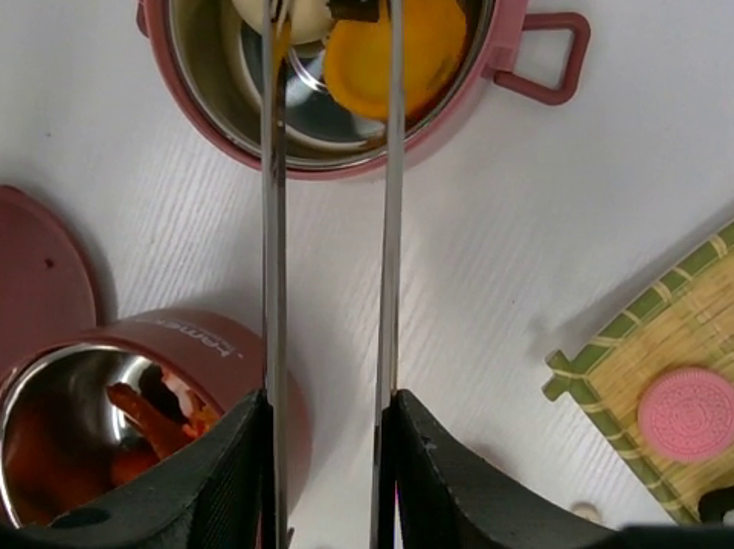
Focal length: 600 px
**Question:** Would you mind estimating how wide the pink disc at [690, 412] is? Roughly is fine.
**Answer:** roughly 0.04 m

